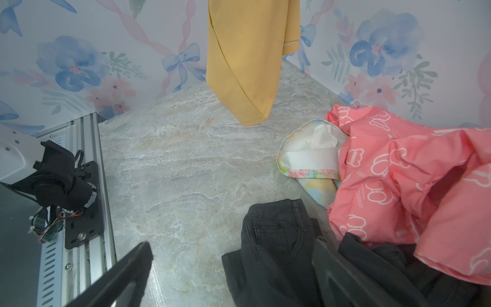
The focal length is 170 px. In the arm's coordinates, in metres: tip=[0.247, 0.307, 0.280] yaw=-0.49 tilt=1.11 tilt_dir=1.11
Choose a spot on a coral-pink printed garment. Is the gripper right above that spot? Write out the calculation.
Coral-pink printed garment: at (413, 195)
Where the gripper would land: (237, 277)
Gap right in the image ~ 0.251 m
Gap up in the image ~ 0.082 m
Image right, in the arm's axes = (cos(yaw), sin(yaw)) = (cos(-0.49), sin(-0.49)) = (0.882, -0.471)
Image up, in the arm's axes = (-sin(yaw), cos(yaw)) = (0.471, 0.882)
Move = gap right * image right + gap up * image up = 0.251 * (0.882, -0.471) + 0.082 * (0.471, 0.882) = (0.260, -0.046) m
Target = tip + move = (0.247, 0.307) + (0.260, -0.046) = (0.507, 0.261) m
Distance to move = sqrt(0.260**2 + (-0.046)**2) = 0.264 m
Lined up (within 0.02 m)? 0.264 >= 0.02, so no
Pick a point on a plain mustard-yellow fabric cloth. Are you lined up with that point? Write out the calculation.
Plain mustard-yellow fabric cloth: at (253, 29)
Where the gripper would land: (237, 277)
Gap right in the image ~ 0.034 m
Gap up in the image ~ 0.280 m
Image right, in the arm's axes = (cos(yaw), sin(yaw)) = (cos(-0.49), sin(-0.49)) = (0.882, -0.471)
Image up, in the arm's axes = (-sin(yaw), cos(yaw)) = (0.471, 0.882)
Move = gap right * image right + gap up * image up = 0.034 * (0.882, -0.471) + 0.280 * (0.471, 0.882) = (0.162, 0.231) m
Target = tip + move = (0.247, 0.307) + (0.162, 0.231) = (0.409, 0.538) m
Distance to move = sqrt(0.162**2 + 0.231**2) = 0.282 m
Lined up (within 0.02 m)? 0.282 >= 0.02, so no
